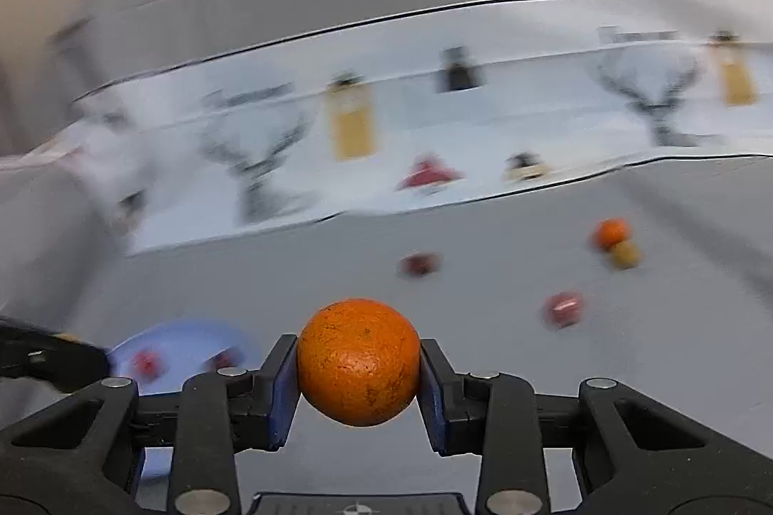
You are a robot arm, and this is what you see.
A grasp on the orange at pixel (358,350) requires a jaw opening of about 2.9cm.
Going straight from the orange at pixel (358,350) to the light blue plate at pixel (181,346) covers 44.9cm.
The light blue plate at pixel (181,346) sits 52.1cm from the camera.
